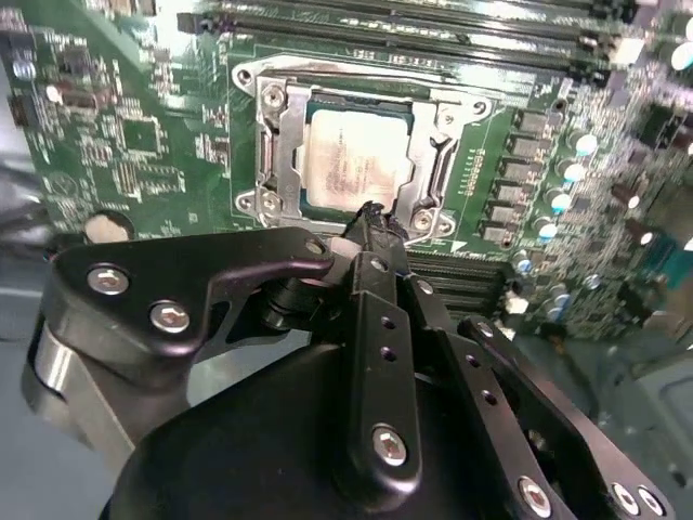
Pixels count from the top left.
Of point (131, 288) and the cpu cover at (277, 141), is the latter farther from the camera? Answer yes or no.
Yes
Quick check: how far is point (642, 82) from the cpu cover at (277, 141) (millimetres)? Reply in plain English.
The cpu cover at (277, 141) lies at a distance from point (642, 82) of about 145 millimetres.
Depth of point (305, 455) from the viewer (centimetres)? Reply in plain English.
The distance between the lens and point (305, 455) is 6.3 centimetres.
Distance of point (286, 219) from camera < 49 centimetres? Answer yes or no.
Yes
